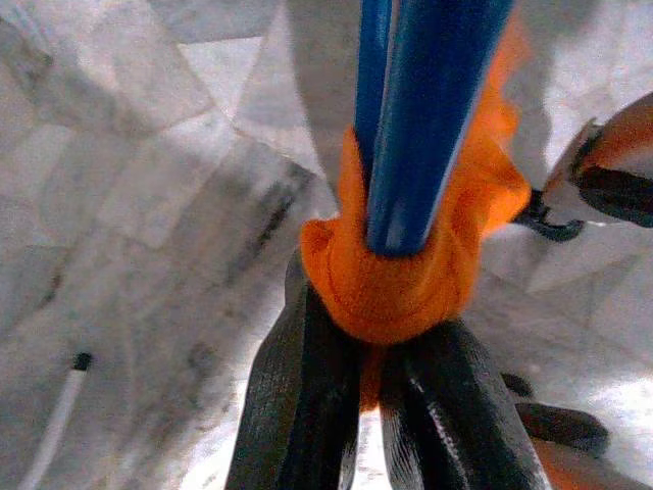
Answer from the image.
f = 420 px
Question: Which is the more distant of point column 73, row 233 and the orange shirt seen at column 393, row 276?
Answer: It's point column 73, row 233.

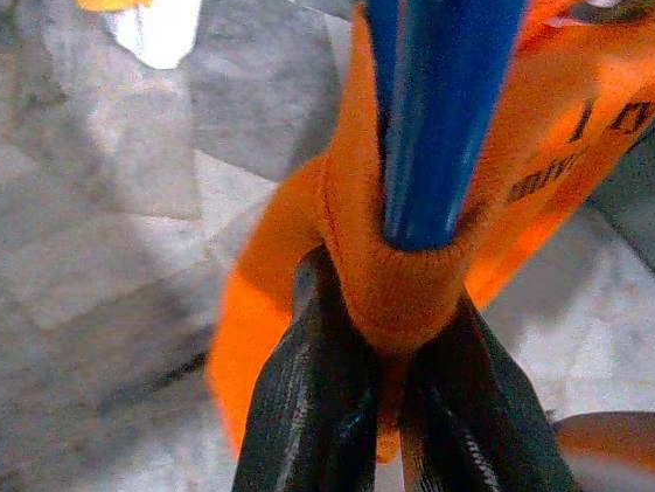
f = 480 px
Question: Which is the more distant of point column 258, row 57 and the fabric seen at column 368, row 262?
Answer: It's point column 258, row 57.

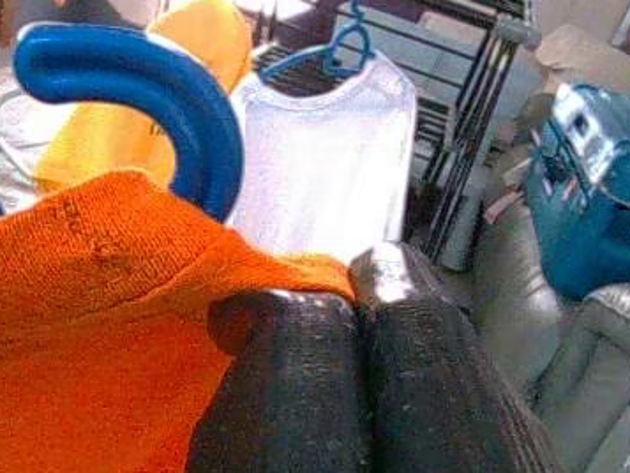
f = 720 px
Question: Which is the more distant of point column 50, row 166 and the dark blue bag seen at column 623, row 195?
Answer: It's the dark blue bag seen at column 623, row 195.

